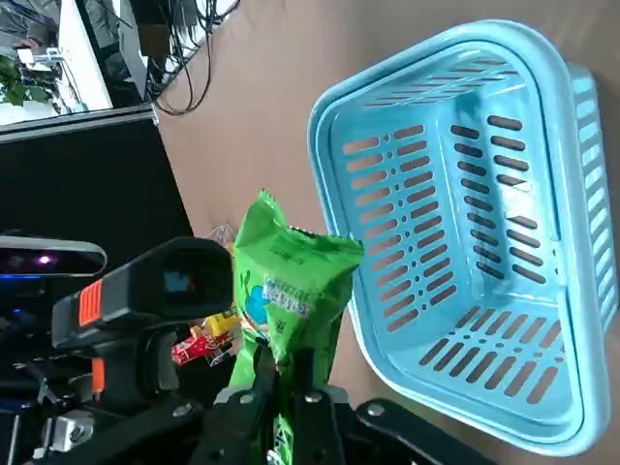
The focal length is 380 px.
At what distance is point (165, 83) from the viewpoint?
1.099 m

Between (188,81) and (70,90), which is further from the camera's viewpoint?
(70,90)

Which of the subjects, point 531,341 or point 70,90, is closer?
point 531,341

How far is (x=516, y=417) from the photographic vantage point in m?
0.311

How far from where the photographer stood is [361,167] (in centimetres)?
40.5

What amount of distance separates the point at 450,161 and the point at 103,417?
0.428 metres

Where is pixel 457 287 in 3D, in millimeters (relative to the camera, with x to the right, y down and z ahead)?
(191, 70, 490)

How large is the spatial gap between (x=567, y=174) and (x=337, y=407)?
194 mm

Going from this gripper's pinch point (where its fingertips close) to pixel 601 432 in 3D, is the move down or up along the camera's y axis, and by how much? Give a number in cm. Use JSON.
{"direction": "down", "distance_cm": 7.9}

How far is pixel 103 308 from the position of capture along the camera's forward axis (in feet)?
0.594

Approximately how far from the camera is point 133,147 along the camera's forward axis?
1.244 m

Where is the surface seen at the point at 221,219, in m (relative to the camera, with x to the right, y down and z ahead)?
(-0.267, -0.044, 1.114)

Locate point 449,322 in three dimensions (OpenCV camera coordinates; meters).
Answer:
(0.169, 0.108, 0.458)

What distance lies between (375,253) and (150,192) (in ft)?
3.549

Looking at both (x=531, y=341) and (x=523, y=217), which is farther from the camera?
(x=523, y=217)

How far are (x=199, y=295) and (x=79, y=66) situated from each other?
2404mm

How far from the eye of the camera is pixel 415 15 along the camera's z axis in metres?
0.441

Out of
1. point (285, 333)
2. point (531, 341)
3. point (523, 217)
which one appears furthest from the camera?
point (523, 217)

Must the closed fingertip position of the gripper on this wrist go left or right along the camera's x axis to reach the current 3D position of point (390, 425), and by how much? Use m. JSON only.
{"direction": "right", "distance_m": 0.029}

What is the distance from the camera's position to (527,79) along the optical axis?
211 mm

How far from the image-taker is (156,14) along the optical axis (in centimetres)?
88.4

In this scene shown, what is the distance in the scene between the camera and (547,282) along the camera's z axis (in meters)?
0.418

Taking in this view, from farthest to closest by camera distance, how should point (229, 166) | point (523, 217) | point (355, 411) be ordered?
1. point (229, 166)
2. point (523, 217)
3. point (355, 411)

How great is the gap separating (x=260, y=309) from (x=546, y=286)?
398mm

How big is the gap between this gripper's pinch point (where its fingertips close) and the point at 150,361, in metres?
0.093

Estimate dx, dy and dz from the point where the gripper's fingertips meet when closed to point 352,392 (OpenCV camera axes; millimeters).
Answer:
(101, 307, 696)

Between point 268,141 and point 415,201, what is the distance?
0.421m
